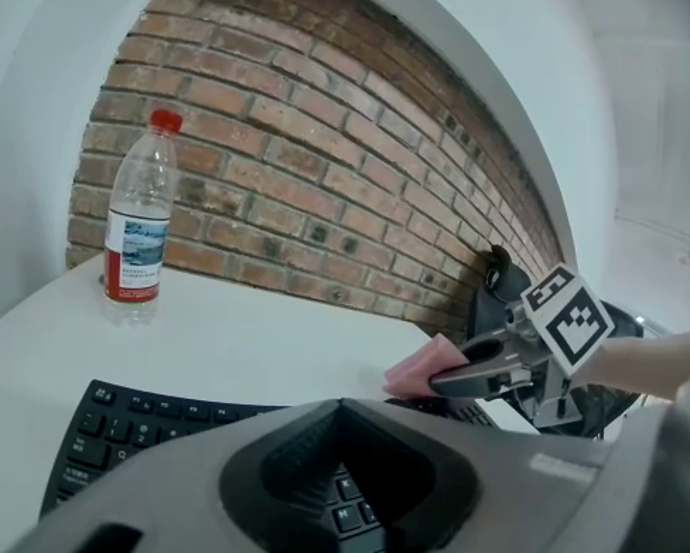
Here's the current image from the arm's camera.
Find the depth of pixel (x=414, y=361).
226 mm

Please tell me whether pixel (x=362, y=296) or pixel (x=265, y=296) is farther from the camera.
pixel (x=362, y=296)

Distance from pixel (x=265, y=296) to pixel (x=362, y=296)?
248 mm

